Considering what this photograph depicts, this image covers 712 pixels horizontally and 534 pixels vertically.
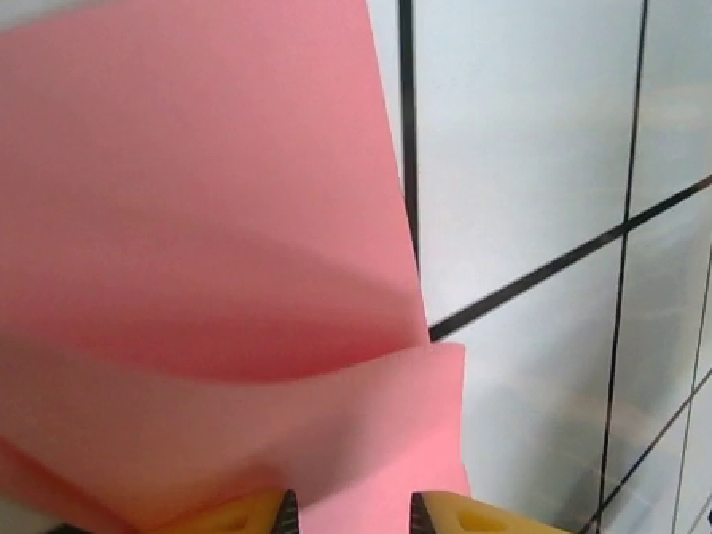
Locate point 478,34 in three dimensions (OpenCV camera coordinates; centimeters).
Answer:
(2.2, -4.1, 11.4)

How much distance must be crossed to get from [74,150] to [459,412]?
9.2cm

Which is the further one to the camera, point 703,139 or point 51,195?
point 703,139

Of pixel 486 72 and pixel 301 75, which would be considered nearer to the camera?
pixel 301 75

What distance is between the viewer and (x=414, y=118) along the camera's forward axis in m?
0.105

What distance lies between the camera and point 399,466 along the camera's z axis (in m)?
0.112

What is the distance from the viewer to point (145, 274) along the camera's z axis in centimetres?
7.2

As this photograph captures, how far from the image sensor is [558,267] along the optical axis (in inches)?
6.12

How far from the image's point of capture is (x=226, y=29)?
0.076 meters

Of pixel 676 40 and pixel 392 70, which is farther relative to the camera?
pixel 676 40

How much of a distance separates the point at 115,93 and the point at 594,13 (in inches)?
4.71

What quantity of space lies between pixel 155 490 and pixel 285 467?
21mm

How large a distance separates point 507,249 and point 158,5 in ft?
0.292

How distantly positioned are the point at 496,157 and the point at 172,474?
0.085 metres

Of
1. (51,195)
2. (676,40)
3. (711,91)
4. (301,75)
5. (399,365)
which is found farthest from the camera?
(711,91)

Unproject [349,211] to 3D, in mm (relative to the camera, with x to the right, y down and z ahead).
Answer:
(-1, -8, 95)

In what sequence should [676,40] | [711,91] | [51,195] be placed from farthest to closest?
[711,91], [676,40], [51,195]

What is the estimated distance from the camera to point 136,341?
0.238 ft

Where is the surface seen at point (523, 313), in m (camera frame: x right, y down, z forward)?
(0.039, 0.011, 0.146)

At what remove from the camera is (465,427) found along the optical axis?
13.5cm

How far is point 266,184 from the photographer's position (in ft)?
0.274

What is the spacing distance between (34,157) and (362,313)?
5.4 cm

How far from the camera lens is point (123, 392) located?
72 millimetres
